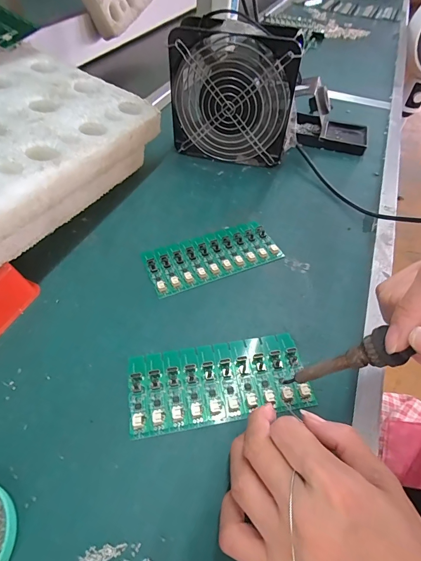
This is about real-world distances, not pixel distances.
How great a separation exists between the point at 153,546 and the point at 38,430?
0.11 metres

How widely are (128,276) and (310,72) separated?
26.36 inches

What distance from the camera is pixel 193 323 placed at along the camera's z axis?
0.29 metres

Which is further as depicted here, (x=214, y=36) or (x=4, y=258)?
(x=214, y=36)

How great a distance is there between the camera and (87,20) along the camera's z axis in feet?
2.07

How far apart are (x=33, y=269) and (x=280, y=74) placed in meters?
0.34

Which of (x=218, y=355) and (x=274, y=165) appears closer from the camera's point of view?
(x=218, y=355)

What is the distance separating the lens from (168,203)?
398 mm

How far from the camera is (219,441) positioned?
0.771 ft

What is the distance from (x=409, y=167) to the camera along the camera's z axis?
5.927ft

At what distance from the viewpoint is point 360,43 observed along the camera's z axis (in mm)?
849

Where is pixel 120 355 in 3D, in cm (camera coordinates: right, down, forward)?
(-7.4, 6.2, 27.1)

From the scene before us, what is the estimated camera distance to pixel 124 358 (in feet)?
0.89

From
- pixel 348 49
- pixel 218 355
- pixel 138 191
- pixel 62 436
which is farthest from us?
pixel 348 49

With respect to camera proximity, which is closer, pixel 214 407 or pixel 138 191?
pixel 214 407

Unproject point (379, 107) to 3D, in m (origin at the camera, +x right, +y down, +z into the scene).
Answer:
(0.311, -0.318, 0.592)

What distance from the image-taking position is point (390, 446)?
1.207ft

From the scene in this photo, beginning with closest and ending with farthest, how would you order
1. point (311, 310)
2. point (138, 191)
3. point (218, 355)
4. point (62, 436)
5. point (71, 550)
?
point (71, 550), point (62, 436), point (218, 355), point (311, 310), point (138, 191)

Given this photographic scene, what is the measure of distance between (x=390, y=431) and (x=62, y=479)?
35.6 centimetres

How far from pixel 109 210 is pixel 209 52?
212mm

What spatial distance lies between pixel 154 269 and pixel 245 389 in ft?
0.48

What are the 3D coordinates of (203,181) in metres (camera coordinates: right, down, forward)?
(-0.009, -0.130, 0.429)

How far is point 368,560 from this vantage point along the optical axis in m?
0.15
